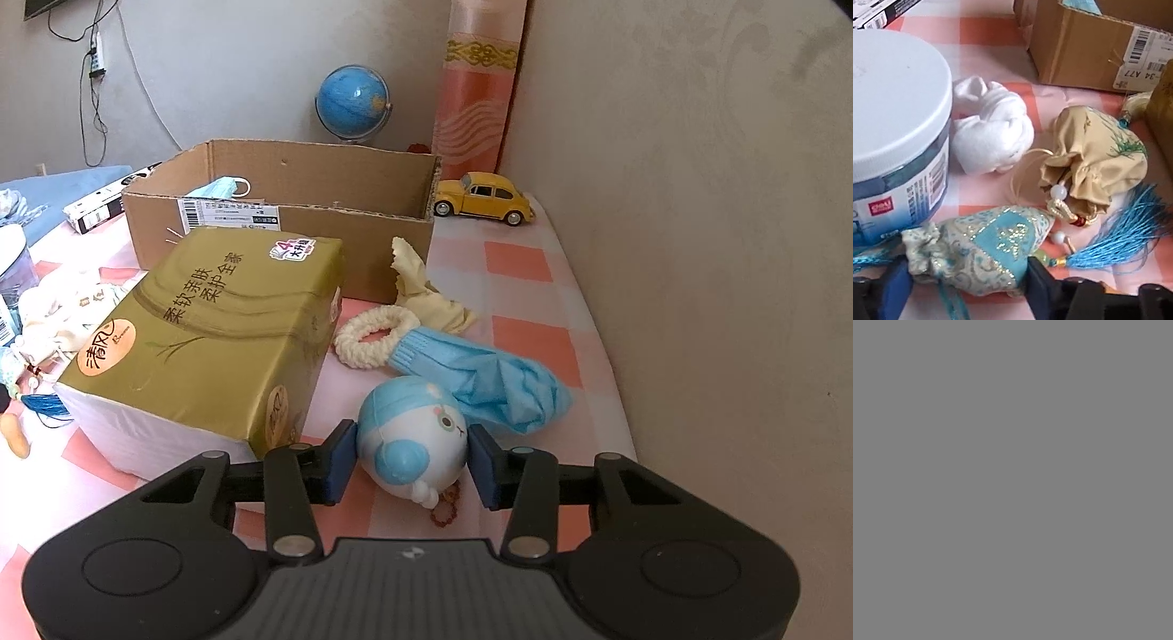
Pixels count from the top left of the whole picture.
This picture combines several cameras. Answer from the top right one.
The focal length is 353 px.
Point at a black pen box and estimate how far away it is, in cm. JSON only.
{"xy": [874, 1], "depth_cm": 30.7}
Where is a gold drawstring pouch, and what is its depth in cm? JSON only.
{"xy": [1096, 159], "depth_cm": 18.8}
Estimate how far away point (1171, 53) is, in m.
0.223
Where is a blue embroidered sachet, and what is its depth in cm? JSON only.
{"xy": [984, 246], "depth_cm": 13.3}
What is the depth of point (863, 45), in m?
0.164
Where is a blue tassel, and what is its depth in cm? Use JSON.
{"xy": [1119, 237], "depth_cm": 18.0}
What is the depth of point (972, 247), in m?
0.134
